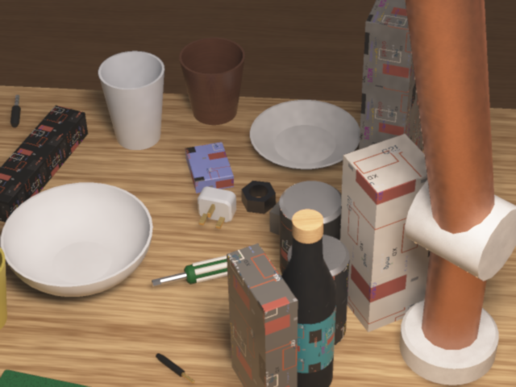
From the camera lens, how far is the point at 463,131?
1003 millimetres

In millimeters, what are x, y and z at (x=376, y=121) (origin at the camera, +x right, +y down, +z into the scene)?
(139, -84, 1360)

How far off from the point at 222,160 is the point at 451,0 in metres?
0.669

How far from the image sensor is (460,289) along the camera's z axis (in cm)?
118.3

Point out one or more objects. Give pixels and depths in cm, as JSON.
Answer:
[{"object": "plug", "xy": [173, 367], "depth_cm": 126.8}, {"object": "cup", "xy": [134, 104], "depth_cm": 149.9}]

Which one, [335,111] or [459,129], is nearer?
[459,129]

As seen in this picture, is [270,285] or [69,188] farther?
[69,188]

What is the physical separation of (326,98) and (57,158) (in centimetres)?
153.0

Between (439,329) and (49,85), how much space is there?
2001mm

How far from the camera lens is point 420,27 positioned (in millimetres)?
914

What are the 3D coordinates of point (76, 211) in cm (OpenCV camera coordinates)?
(-22.4, 2.2, 143.9)

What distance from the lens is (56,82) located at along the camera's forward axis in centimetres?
304.7

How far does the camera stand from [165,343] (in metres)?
1.304

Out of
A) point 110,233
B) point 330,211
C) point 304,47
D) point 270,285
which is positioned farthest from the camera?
point 304,47

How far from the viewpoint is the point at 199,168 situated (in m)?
1.500

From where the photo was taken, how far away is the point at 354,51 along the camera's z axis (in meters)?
3.132

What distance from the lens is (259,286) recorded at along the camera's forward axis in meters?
1.125

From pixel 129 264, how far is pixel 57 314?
10.5 centimetres
